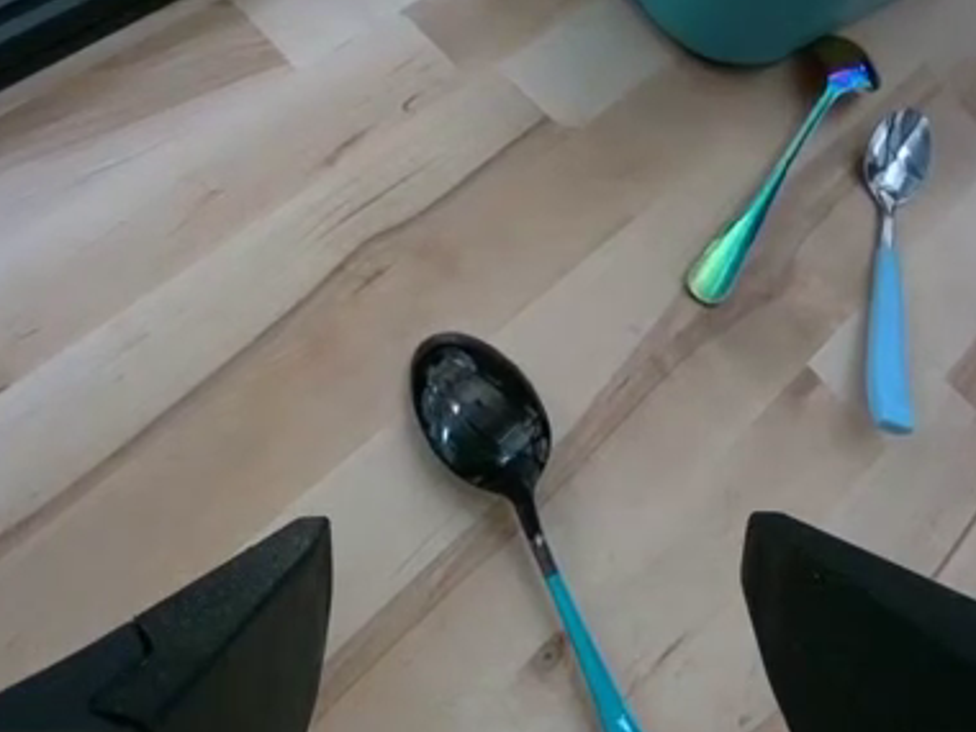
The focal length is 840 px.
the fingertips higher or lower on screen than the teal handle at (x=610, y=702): Higher.
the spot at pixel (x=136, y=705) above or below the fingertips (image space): Below.
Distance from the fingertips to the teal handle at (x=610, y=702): 17.0 cm.
